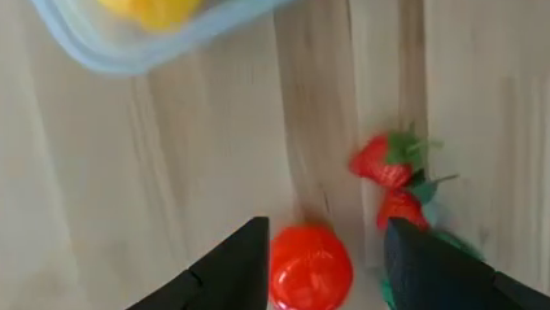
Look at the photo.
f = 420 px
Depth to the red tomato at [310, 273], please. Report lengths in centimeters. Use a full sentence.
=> Relative to the camera, the red tomato at [310, 273] sits at a depth of 23.1 cm.
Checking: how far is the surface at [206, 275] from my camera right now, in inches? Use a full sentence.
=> The surface at [206, 275] sits 2.8 in from the camera.
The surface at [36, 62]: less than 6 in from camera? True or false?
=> False.
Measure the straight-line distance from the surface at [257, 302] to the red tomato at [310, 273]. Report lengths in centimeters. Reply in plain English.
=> Straight-line distance, the surface at [257, 302] to the red tomato at [310, 273]: 15.3 cm.
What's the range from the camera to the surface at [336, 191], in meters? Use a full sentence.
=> The surface at [336, 191] has a depth from the camera of 0.261 m.
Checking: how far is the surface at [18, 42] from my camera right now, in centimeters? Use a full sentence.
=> In this image, the depth of the surface at [18, 42] is roughly 23.2 cm.
